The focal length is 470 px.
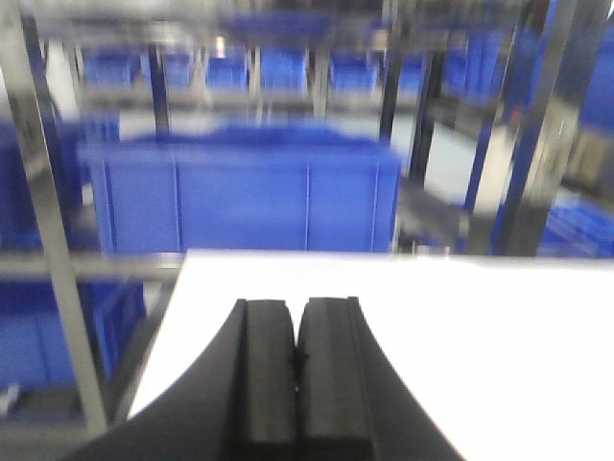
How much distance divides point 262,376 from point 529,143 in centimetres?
73.2

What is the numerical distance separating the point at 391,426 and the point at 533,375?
46.8 cm

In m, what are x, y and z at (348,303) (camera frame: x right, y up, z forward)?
(0.012, -0.021, 0.109)

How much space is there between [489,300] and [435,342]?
4.50 inches

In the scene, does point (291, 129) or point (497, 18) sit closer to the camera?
point (497, 18)

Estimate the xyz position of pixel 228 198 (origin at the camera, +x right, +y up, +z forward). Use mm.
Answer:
(-97, 16, 688)

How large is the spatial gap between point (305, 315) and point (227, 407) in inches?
1.29

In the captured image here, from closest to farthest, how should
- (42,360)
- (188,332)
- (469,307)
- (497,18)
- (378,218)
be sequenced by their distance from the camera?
(188,332) → (469,307) → (497,18) → (378,218) → (42,360)

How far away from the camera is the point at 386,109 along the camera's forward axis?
133.5 centimetres

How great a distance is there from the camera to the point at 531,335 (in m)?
0.516

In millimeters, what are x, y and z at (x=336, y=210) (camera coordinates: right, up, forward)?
(60, -2, 698)

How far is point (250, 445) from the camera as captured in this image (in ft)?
0.245

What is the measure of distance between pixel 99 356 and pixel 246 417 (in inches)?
35.30

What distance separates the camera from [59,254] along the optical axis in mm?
730

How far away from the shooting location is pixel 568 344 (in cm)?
50.6

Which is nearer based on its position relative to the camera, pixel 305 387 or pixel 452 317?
pixel 305 387

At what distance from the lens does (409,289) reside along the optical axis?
585 millimetres

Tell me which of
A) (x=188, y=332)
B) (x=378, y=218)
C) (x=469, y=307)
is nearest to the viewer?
(x=188, y=332)

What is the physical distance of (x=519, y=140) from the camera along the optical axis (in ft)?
2.414

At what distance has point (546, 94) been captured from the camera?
0.670 metres

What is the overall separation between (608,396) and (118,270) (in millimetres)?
642

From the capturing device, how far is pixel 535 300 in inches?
22.60

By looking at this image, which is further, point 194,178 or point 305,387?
point 194,178
